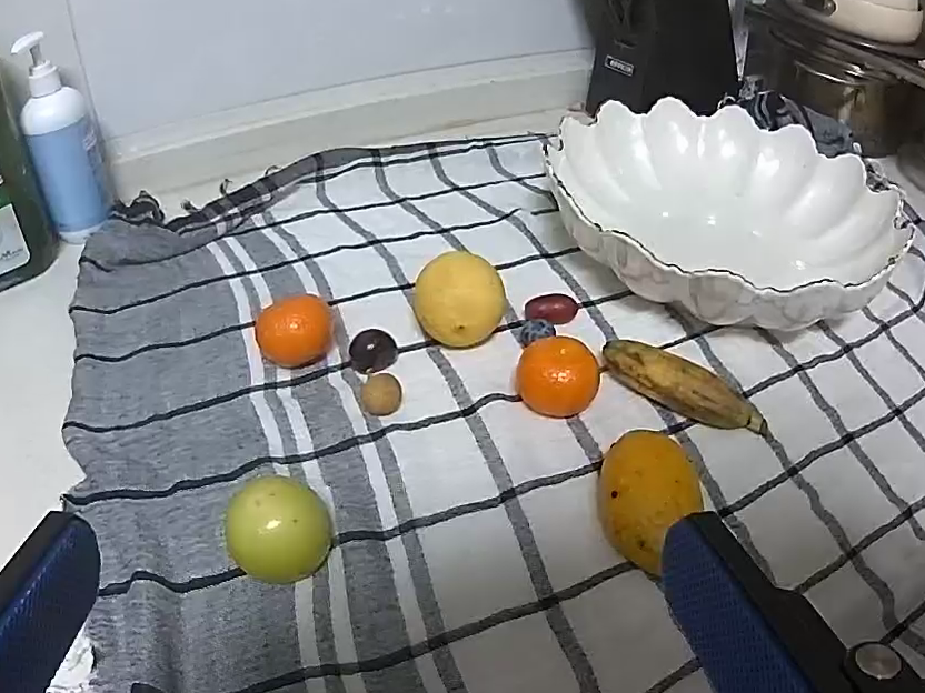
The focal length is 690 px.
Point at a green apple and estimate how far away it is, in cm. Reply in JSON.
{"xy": [279, 529], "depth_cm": 28.4}
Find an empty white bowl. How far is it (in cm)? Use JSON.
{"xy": [727, 219], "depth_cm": 51.4}
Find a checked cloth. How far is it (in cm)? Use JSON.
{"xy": [499, 634], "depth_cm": 27.2}
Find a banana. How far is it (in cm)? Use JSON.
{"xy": [683, 384], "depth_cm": 34.9}
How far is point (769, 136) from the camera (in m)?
0.519
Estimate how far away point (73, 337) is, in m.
0.462
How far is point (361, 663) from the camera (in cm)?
26.6
